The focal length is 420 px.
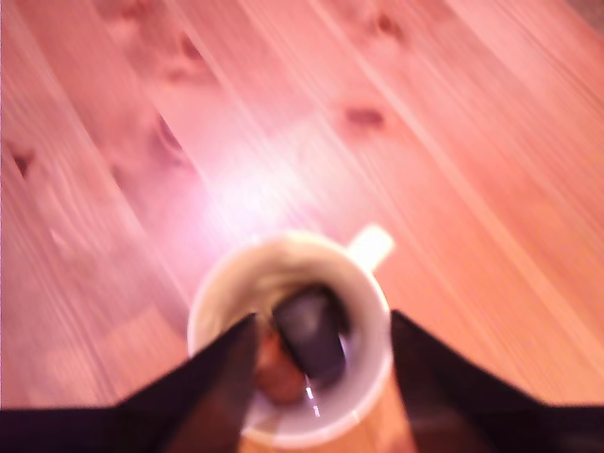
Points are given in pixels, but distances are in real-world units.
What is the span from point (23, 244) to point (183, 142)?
4.40 inches

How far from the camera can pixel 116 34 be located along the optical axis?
0.30 m

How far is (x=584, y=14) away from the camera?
33.1cm

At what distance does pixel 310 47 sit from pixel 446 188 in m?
0.14

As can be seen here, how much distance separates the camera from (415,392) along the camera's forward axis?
0.10 metres

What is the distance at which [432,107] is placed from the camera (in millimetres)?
297

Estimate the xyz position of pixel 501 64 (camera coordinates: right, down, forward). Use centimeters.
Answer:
(14.3, -12.0, 31.1)

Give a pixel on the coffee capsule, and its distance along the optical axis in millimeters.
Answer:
(278, 368), 229 millimeters

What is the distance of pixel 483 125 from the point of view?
294 millimetres

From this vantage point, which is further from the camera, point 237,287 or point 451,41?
point 451,41

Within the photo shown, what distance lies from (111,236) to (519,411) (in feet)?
0.81

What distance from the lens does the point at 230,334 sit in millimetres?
112

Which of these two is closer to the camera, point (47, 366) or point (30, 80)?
point (47, 366)

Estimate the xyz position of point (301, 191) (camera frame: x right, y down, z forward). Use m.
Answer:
(-0.002, -0.025, 0.272)

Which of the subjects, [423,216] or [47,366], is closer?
[47,366]

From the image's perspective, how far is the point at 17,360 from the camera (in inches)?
9.17

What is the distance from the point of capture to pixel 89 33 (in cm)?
29.9
